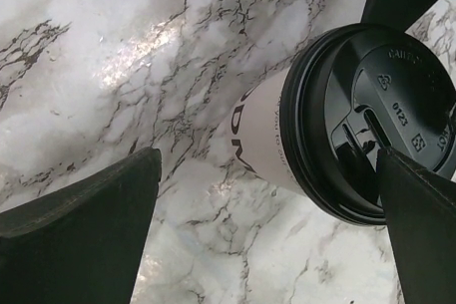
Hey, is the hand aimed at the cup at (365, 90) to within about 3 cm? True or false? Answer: false
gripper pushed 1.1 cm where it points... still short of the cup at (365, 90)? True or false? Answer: true
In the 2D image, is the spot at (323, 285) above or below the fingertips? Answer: below
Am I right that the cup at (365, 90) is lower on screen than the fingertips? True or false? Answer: false
